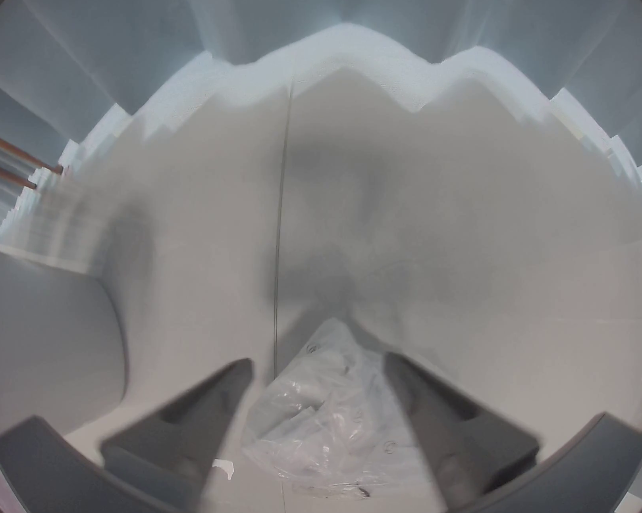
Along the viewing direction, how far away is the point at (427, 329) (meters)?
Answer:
0.14 meters
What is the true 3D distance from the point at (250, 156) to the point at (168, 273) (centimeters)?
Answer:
14 centimeters
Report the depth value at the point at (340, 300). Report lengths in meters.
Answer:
0.15 meters
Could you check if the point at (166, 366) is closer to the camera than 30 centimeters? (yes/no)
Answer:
Yes
